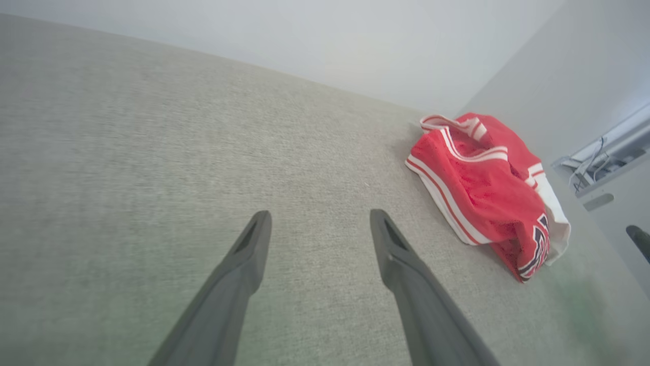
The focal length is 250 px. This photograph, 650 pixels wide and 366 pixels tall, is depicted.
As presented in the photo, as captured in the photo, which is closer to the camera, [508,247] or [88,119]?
[88,119]

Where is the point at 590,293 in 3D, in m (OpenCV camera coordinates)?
(0.364, 0.158, 0.318)

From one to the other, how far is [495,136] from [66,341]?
0.375 m

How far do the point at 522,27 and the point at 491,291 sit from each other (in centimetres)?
64.1

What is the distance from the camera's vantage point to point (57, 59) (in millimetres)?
195

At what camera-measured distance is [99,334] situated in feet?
0.362

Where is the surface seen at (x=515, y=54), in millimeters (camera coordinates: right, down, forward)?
(491, -313, 618)

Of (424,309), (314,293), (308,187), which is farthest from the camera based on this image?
(308,187)

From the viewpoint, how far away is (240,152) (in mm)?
203

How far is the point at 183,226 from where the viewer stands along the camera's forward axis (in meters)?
0.152

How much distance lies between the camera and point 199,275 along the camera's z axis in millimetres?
140

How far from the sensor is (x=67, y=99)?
175mm

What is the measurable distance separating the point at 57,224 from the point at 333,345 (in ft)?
0.551

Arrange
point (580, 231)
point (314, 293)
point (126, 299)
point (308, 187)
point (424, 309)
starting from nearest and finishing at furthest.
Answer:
point (424, 309), point (126, 299), point (314, 293), point (308, 187), point (580, 231)

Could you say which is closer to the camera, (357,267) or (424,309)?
(424,309)

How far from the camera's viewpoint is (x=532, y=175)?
11.08 inches

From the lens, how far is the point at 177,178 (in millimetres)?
170

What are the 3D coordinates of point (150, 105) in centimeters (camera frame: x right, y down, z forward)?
(-14.0, -5.8, 20.0)

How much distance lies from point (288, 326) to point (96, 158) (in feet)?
0.527

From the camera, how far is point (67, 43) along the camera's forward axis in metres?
0.211

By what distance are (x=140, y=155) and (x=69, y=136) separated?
0.045 meters

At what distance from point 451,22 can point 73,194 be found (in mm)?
642

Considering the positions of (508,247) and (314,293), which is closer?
(314,293)
